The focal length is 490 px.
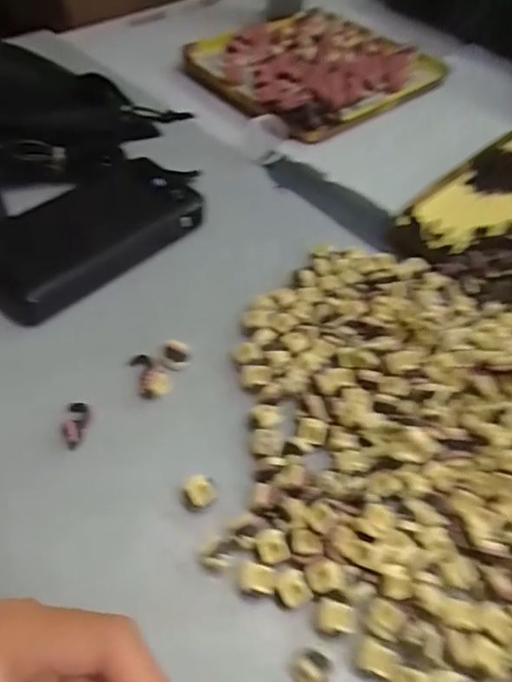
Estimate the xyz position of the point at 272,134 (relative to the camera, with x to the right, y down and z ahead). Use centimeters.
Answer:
(1.4, -18.2, 44.7)

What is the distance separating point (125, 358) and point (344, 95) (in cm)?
36.2

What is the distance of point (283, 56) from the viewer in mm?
538

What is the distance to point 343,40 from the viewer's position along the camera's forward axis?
1.854 feet

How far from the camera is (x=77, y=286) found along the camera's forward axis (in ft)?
1.025

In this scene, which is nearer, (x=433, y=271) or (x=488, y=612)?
(x=488, y=612)

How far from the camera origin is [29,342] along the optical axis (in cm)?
29.7

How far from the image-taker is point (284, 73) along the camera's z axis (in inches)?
20.30

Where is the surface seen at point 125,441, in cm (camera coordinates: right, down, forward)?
(-7.3, 5.6, 26.8)

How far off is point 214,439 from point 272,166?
0.887 feet

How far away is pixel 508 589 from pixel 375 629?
2.77 inches

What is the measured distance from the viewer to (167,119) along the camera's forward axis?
460 millimetres

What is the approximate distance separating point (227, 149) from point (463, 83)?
29.6cm

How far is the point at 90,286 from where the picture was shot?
0.322 metres

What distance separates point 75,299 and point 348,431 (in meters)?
0.190

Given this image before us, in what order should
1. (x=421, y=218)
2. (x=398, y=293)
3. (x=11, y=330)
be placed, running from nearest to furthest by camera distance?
(x=11, y=330) → (x=398, y=293) → (x=421, y=218)

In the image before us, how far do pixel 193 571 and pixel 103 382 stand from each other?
118mm

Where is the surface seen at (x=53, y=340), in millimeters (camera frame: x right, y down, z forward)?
(-126, 0, 301)

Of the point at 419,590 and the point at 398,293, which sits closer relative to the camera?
the point at 419,590

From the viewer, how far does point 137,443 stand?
0.268m

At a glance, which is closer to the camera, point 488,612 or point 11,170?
point 488,612

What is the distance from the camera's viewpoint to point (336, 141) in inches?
18.89

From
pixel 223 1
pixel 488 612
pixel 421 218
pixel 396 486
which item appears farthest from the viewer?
pixel 223 1
